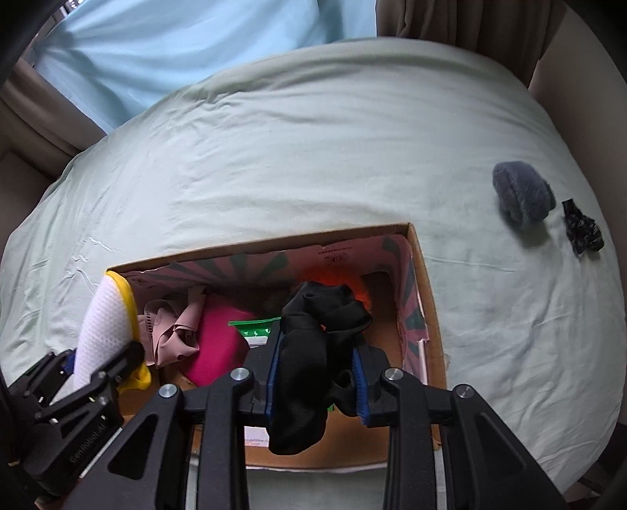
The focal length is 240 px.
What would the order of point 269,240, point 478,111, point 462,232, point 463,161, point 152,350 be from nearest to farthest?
point 269,240 < point 152,350 < point 462,232 < point 463,161 < point 478,111

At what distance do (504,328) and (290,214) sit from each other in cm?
29.2

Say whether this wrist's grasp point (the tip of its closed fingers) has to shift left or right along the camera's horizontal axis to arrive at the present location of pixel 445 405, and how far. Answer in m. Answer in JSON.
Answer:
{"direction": "right", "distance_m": 0.043}

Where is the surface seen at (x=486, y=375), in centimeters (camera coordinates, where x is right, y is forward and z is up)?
(18.9, 19.3, -11.6)

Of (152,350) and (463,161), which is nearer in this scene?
(152,350)

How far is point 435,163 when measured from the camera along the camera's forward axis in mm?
279

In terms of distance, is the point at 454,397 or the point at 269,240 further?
the point at 269,240

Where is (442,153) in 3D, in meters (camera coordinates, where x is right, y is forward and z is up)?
(0.185, 0.283, 0.166)

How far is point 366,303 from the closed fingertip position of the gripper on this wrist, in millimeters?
78

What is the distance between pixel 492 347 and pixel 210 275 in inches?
12.13

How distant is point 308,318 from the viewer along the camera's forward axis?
110mm

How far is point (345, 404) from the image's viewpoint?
8.6 centimetres

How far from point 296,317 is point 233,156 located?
12.96 inches

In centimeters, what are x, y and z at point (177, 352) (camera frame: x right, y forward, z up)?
(-13.2, 19.9, -8.2)

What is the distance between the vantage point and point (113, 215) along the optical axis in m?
0.365

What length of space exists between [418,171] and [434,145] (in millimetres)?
66

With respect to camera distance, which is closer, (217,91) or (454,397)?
(454,397)

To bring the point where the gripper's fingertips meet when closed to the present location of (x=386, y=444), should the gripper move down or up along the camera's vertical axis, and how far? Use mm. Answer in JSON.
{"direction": "down", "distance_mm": 87}

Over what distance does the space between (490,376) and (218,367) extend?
287 mm

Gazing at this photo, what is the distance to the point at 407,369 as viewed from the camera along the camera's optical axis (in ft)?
0.631

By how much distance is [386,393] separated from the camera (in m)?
0.072

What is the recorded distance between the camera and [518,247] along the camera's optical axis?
22.6 centimetres

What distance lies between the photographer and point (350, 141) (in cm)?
31.1

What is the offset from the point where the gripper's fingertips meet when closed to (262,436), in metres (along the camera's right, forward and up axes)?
(-0.043, 0.033, -0.102)

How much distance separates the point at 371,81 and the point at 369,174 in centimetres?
24.9

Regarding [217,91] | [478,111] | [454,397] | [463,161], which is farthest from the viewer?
[217,91]

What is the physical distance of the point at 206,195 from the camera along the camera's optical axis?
12.79 inches
